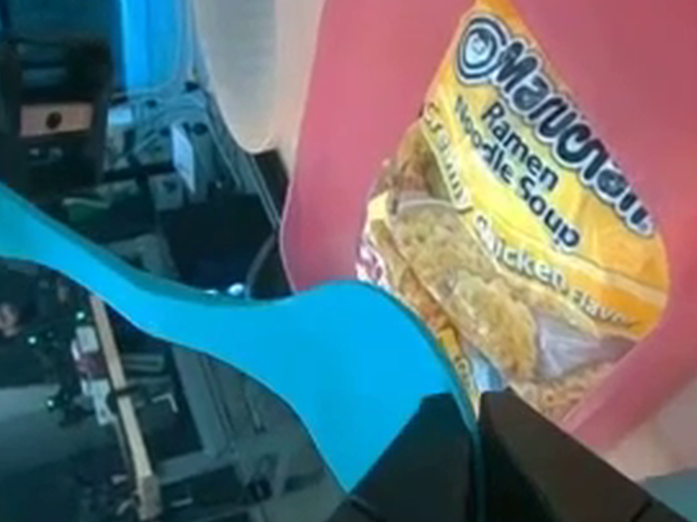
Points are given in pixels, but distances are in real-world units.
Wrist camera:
how far pixel (x=376, y=70) from pixel (x=96, y=387)
373.9 centimetres
Compute the depth of pixel (x=441, y=45) in camera coordinates.
32.4 centimetres
Work out whether pixel (x=531, y=356) or pixel (x=410, y=137) is the more distant one.
pixel (x=410, y=137)
How far is pixel (x=667, y=19) from where the picture was taken?
24.2 centimetres
